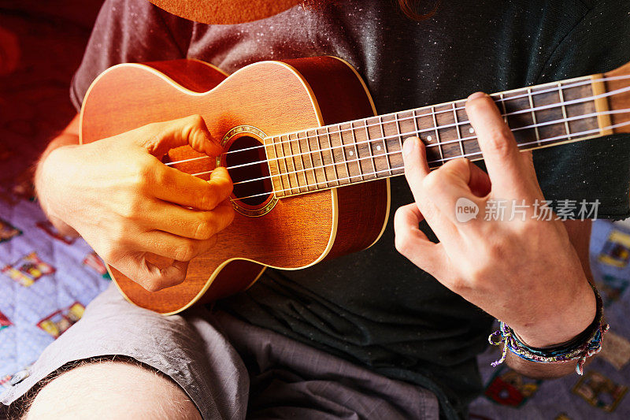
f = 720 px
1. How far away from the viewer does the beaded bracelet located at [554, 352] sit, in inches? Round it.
About 19 inches
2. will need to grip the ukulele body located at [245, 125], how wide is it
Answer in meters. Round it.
About 0.23 meters
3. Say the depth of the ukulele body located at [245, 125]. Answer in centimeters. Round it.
About 56 centimeters
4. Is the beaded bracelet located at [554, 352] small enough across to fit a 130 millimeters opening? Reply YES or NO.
YES
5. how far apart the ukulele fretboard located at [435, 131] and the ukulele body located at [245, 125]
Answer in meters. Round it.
About 0.16 meters
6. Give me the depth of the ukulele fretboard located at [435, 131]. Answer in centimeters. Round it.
About 47 centimeters
